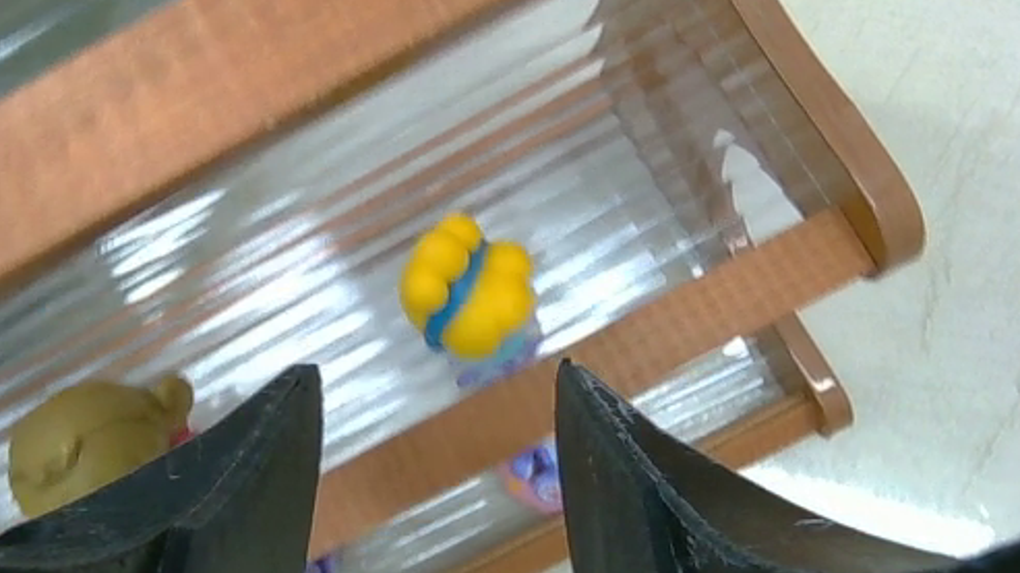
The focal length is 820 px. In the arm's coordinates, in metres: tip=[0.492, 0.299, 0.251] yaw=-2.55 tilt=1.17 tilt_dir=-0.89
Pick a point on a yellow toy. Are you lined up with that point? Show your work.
Yellow toy: at (92, 431)
Where the gripper would land if it went straight down: (488, 425)
Offset right in the picture ≈ -0.086 m
Offset up in the picture ≈ -0.006 m
Picture right, in the arm's axes = (cos(yaw), sin(yaw)) = (cos(-2.55), sin(-2.55)) = (-0.830, -0.558)
Picture up, in the arm's axes = (-sin(yaw), cos(yaw)) = (0.558, -0.830)
Move = offset right · picture right + offset up · picture up = -0.086 · (-0.830, -0.558) + (-0.006) · (0.558, -0.830) = (0.068, 0.053) m
New position = tip + move = (0.492, 0.299) + (0.068, 0.053) = (0.560, 0.352) m
Distance to move = √(0.068² + 0.053²) = 0.086 m
Lined up (within 0.02 m)? 0.086 ≥ 0.02, so no
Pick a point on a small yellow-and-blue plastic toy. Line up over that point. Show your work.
Small yellow-and-blue plastic toy: at (464, 286)
Where the gripper would land if it went straight down: (488, 425)
Offset right in the picture ≈ 0.001 m
Offset up in the picture ≈ 0.025 m
Picture right, in the arm's axes = (cos(yaw), sin(yaw)) = (cos(-2.55), sin(-2.55)) = (-0.830, -0.558)
Picture up, in the arm's axes = (-sin(yaw), cos(yaw)) = (0.558, -0.830)
Move = offset right · picture right + offset up · picture up = 0.001 · (-0.830, -0.558) + 0.025 · (0.558, -0.830) = (0.013, -0.021) m
New position = tip + move = (0.492, 0.299) + (0.013, -0.021) = (0.505, 0.278) m
Distance to move = √(0.013² + (-0.021)²) = 0.025 m
Lined up already (within 0.02 m)? 0.025 ≥ 0.02, so no
